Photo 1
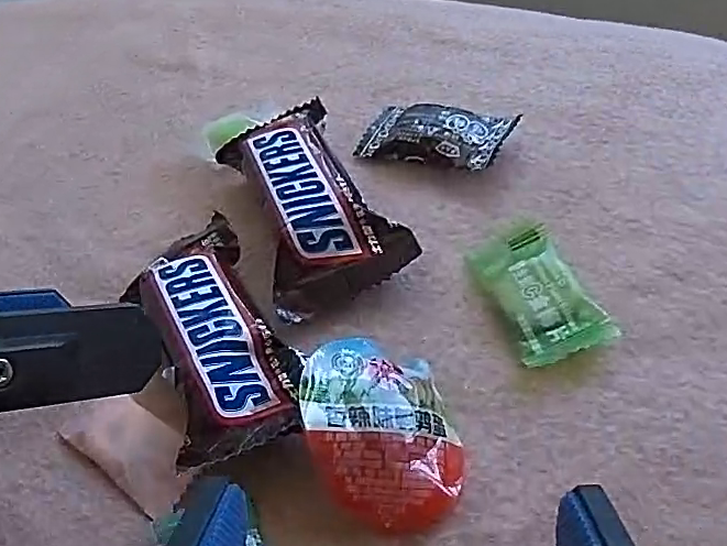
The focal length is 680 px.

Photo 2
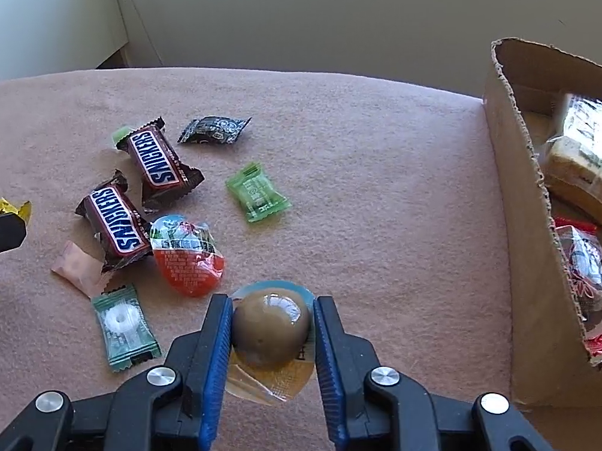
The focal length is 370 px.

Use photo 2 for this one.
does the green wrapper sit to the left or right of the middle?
left
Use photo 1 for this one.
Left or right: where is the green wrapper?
right
